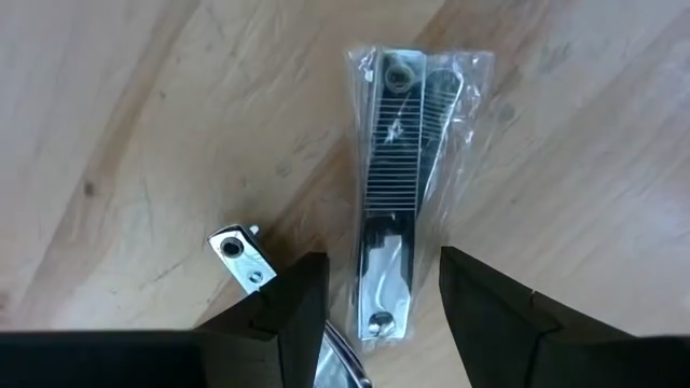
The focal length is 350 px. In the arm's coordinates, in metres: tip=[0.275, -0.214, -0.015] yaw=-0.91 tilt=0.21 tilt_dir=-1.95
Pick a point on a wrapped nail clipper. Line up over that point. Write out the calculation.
Wrapped nail clipper: at (396, 183)
Going straight down, the gripper lands at: (380, 258)
Error right in the image ≈ 0.001 m
Error up in the image ≈ 0.031 m
Image right, in the arm's axes = (cos(yaw), sin(yaw)) = (cos(-0.91), sin(-0.91)) = (0.614, -0.790)
Image up, in the arm's axes = (-sin(yaw), cos(yaw)) = (0.790, 0.614)
Move = error right · image right + error up · image up = 0.001 · (0.614, -0.790) + 0.031 · (0.790, 0.614) = (0.025, 0.018) m
Target = tip + move = (0.275, -0.214) + (0.025, 0.018) = (0.300, -0.196) m
Length of the move = √(0.025² + 0.018²) = 0.031 m
Lined up before moving (within 0.02 m)? 0.031 ≥ 0.02, so no
